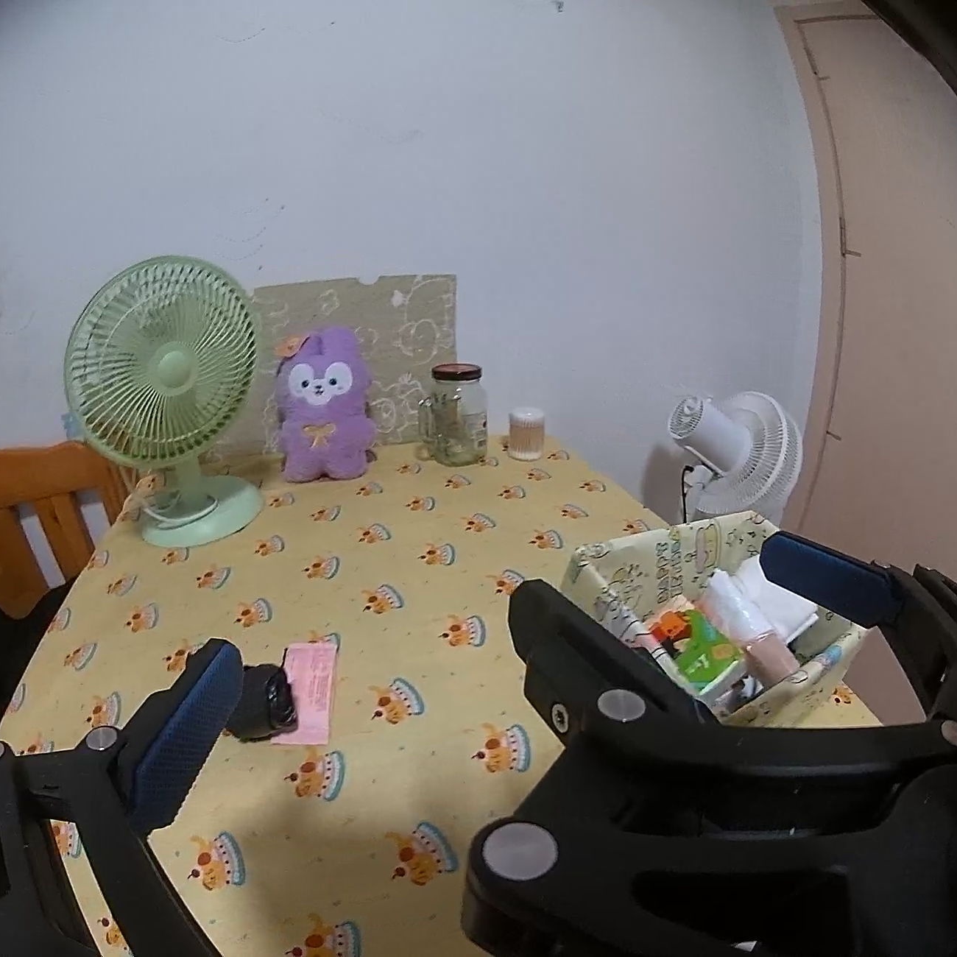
Q: Is pulling the green desk fan near x=166, y=369 to the left in the photo a way to move it away from the purple plush?
A: yes
Q: To get the purple plush out of the picture by the shortest sideways route, do I slide it left or right?
A: left
Q: Suppose a depth sensor's output is colored so far things are bright and near things are dark. Which of the green desk fan near x=166, y=369 or the purple plush shows up darker?
A: the green desk fan
Q: If the rule is 'grab the green desk fan near x=166, y=369 unless it is closer to the camera than the purple plush', should the green desk fan near x=166, y=369 be grabbed?
A: no
Q: If the camera had to face the green desk fan near x=166, y=369 squarely, which way would it rotate, left or right?
A: left
Q: Keeping the pink packet near x=313, y=693 visible while masking the white fan near x=736, y=457, from which side of the image should a card slide in: left or right?
A: right
